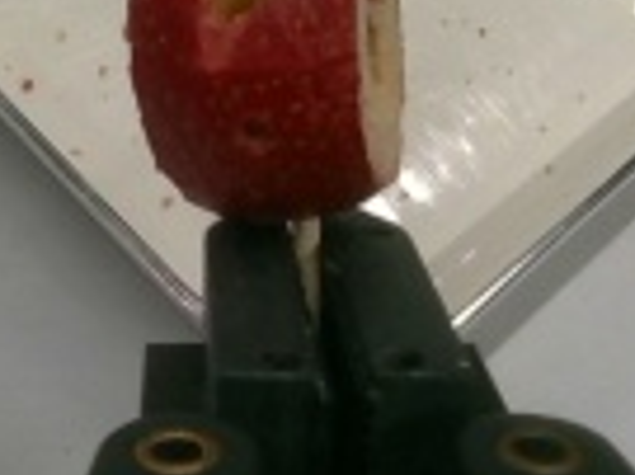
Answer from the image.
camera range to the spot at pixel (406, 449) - 8 centimetres.
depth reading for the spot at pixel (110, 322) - 15 centimetres.
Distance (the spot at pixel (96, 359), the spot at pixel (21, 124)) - 4 centimetres.
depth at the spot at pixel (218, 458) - 7 centimetres.
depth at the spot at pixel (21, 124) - 15 centimetres.
